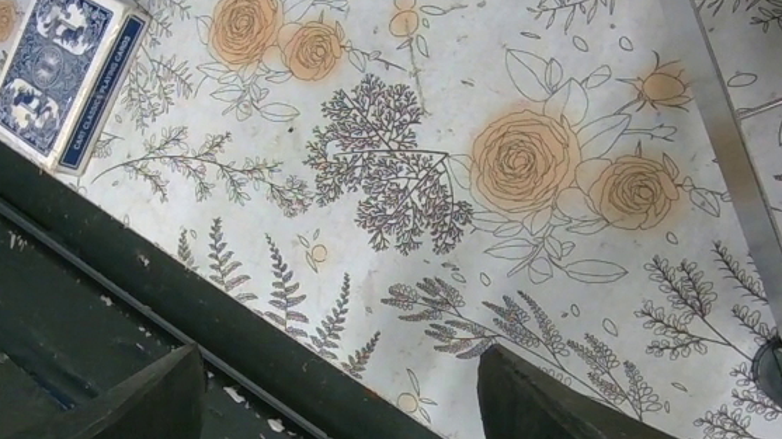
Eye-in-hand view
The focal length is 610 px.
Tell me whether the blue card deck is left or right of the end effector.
Left
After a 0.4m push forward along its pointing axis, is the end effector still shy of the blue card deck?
No
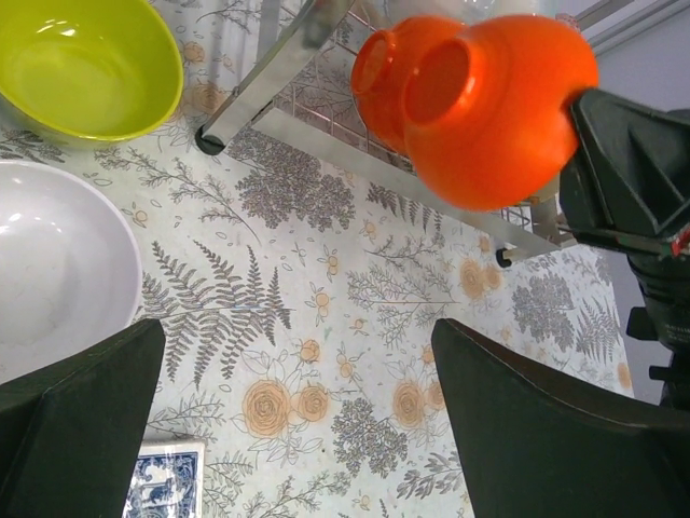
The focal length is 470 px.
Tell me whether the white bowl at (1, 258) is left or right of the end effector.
Left
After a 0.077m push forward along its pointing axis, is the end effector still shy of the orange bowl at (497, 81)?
Yes
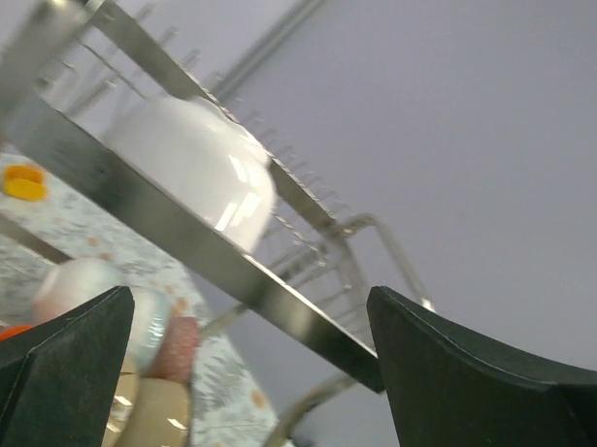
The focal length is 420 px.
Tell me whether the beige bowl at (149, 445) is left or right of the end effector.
Left
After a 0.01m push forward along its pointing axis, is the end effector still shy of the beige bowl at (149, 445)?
Yes
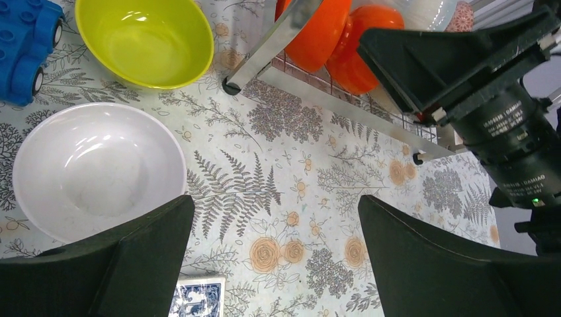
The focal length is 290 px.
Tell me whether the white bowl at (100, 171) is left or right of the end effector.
Left
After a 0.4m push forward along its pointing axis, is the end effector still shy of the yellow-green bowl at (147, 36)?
No
